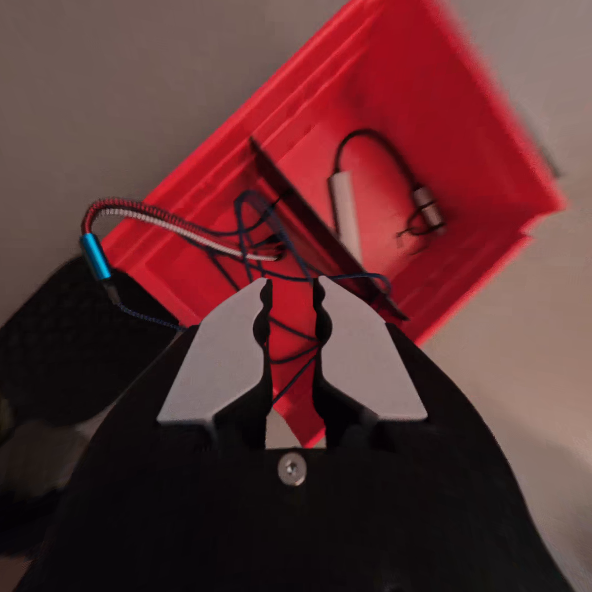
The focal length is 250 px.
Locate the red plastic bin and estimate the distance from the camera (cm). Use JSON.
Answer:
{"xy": [499, 150], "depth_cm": 19.8}

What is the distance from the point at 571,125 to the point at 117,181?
0.516m

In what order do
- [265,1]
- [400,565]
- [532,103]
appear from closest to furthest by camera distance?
[400,565]
[265,1]
[532,103]

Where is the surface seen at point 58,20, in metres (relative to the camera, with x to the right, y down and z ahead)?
(-0.220, -0.255, 0.230)

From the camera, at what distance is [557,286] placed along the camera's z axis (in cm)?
32.2

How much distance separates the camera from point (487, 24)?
26.8 cm

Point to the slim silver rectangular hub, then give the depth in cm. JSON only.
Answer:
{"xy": [345, 205], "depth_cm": 26.7}

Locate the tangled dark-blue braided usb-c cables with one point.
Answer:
(256, 243)

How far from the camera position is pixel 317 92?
0.210 meters

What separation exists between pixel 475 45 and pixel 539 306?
0.314 m

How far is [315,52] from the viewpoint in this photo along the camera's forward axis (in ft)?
0.547

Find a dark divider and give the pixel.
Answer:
(307,221)

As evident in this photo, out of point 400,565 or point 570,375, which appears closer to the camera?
point 400,565

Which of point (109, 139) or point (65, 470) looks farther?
point (65, 470)

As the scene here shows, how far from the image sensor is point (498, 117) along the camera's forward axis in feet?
0.599

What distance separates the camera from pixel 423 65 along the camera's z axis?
0.193m

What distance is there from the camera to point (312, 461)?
51mm

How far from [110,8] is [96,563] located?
1.291ft

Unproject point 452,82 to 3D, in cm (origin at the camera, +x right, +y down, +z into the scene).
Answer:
(11.8, -16.1, 18.8)

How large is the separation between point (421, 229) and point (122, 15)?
365 mm

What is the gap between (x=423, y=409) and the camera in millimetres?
65

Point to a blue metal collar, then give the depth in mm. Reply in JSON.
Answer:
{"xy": [95, 256], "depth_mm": 135}
